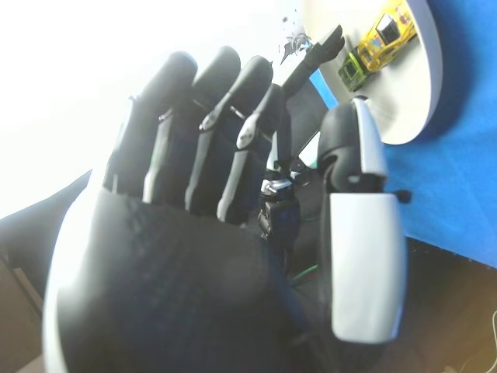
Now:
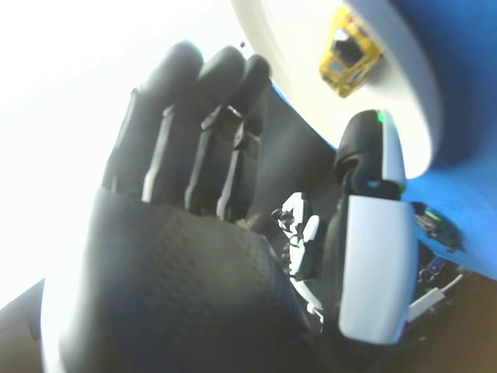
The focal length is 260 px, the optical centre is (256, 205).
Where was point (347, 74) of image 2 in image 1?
[382, 50]
